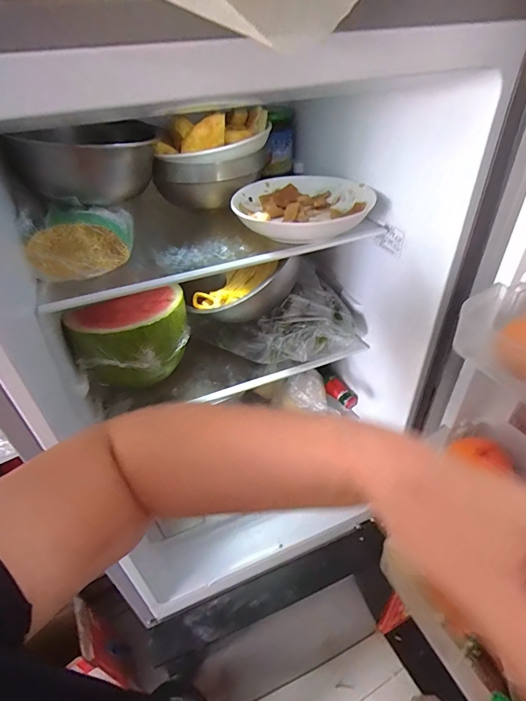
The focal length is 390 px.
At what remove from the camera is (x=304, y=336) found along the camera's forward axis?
0.591 metres

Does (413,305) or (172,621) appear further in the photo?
(172,621)

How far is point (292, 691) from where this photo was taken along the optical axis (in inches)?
41.22

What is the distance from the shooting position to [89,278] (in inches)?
17.69

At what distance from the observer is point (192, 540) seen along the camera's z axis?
73.1 centimetres

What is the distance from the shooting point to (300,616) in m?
1.083

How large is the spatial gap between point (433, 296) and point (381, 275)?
3.93 inches

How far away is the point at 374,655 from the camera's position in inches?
42.71

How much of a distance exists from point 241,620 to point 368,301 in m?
0.573

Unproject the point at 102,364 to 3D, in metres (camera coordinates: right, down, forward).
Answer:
(-0.205, 0.018, 0.503)

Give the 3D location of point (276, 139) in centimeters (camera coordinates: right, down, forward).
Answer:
(2.1, -33.5, 62.5)

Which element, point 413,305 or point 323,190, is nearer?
point 413,305

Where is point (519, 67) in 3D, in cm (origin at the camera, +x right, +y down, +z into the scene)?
(21.5, -23.7, 32.9)

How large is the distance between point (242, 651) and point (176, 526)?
1.778 ft

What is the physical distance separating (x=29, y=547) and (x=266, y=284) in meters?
0.404

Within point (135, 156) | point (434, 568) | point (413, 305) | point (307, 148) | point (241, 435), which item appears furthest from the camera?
point (307, 148)

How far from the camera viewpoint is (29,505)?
237 mm

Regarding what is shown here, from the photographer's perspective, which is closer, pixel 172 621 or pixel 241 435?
pixel 241 435

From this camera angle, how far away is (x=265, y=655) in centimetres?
104.2

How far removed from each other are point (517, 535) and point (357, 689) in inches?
48.40

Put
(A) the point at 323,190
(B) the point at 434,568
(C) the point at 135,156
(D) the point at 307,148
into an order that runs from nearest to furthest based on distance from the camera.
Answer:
(B) the point at 434,568 → (C) the point at 135,156 → (A) the point at 323,190 → (D) the point at 307,148

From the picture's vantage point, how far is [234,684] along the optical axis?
101.4 cm

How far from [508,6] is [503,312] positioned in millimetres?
238
